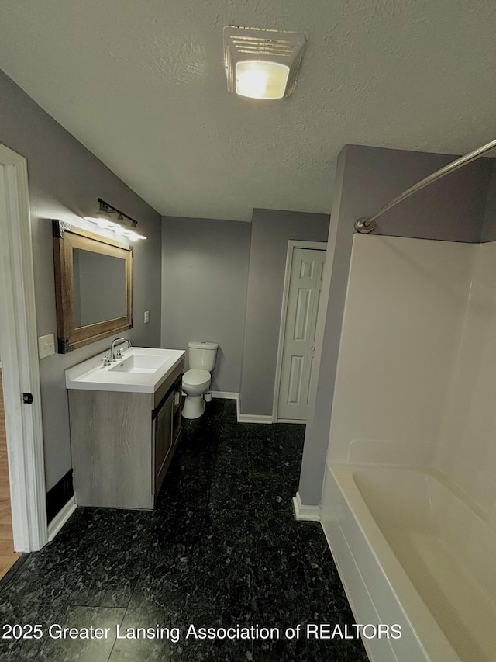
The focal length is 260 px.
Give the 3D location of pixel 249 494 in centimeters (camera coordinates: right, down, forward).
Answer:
(1, 122, 191)

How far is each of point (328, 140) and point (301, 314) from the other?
173cm

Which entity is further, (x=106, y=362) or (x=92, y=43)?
(x=106, y=362)

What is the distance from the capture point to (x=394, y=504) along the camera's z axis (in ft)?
5.24

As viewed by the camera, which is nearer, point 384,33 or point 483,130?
point 384,33

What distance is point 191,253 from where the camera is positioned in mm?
3246

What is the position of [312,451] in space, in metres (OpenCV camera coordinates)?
(0.43, 0.79, 1.69)

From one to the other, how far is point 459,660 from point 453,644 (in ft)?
1.38

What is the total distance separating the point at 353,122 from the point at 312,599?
7.65 ft

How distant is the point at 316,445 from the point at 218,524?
0.81 m

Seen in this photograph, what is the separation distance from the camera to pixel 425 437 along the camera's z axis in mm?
1667

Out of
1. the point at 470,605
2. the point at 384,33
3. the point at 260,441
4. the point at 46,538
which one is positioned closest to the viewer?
the point at 384,33

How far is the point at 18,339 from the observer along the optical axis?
4.03ft

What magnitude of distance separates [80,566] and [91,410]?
2.62 feet

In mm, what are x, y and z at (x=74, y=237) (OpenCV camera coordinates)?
(-1036, -561, 1529)

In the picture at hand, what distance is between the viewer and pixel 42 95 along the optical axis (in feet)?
3.77

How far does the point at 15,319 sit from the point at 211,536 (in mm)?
1622

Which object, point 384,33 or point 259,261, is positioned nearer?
point 384,33

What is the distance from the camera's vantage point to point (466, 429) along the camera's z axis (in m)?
1.53

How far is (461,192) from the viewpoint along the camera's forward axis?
1463 mm

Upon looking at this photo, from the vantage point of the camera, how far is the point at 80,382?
1.56 metres

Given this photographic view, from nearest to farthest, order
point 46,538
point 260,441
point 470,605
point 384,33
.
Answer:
point 384,33 → point 470,605 → point 46,538 → point 260,441

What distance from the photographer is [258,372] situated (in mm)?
2934
